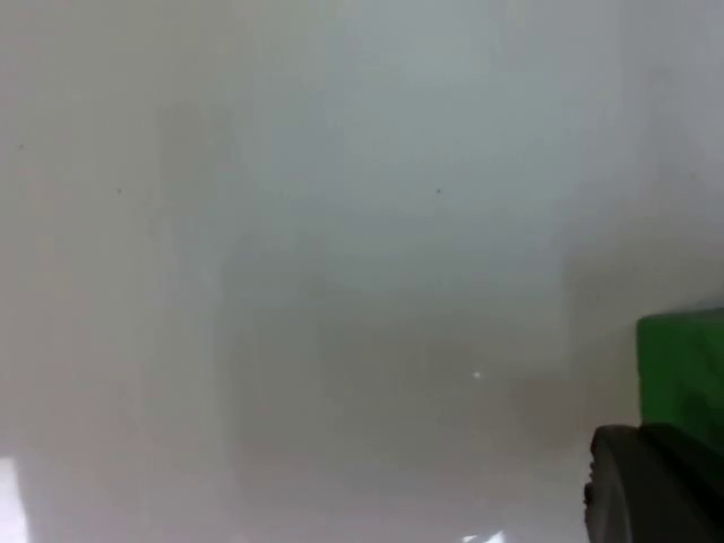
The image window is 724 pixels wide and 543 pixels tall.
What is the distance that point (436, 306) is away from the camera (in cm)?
14.3

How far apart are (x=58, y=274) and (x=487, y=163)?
0.087 m

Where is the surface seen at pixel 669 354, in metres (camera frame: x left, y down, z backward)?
(-0.059, 0.014, -0.136)

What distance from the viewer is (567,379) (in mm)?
149

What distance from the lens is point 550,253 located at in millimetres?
148

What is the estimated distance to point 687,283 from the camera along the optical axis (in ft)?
0.508

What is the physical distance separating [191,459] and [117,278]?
1.46 inches

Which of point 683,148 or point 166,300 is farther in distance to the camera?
point 683,148

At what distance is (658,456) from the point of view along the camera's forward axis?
0.104 meters

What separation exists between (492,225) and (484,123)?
0.021 metres

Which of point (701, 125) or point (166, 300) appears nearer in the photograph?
point (166, 300)

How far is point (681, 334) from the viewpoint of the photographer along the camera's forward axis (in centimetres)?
13.1

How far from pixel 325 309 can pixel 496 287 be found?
3.7 cm

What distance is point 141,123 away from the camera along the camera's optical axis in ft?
0.431

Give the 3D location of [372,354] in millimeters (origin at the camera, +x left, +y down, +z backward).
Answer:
(-1, 14, -140)

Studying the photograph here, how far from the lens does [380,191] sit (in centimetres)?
14.1

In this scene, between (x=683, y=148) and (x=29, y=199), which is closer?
(x=29, y=199)

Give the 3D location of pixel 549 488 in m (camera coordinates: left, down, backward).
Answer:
(-0.039, 0.043, -0.148)

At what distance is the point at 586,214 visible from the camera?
5.90 inches

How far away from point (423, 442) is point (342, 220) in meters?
0.049

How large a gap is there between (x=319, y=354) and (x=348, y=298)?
0.50 inches
